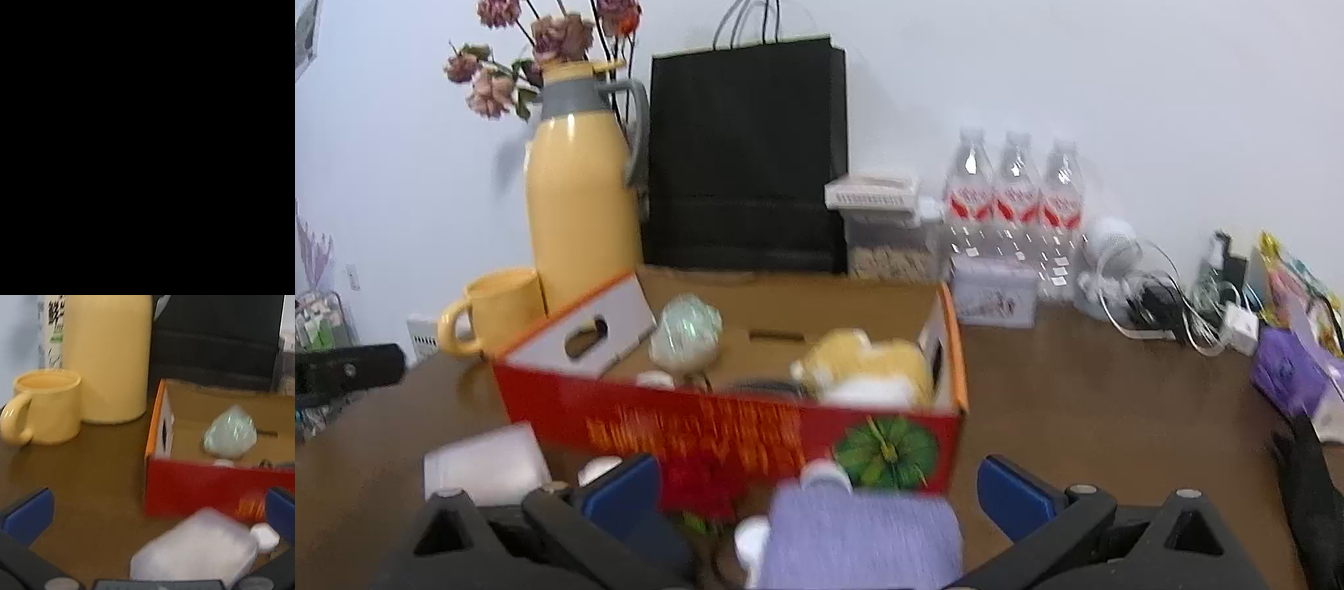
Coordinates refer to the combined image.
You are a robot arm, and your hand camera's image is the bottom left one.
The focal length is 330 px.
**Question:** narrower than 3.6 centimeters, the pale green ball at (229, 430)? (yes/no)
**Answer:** No

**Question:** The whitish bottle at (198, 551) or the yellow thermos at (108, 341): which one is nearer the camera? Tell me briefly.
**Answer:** The whitish bottle is closer to the camera.

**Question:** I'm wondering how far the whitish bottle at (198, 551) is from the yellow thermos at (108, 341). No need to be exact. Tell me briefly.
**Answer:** Approximately 33 centimeters.

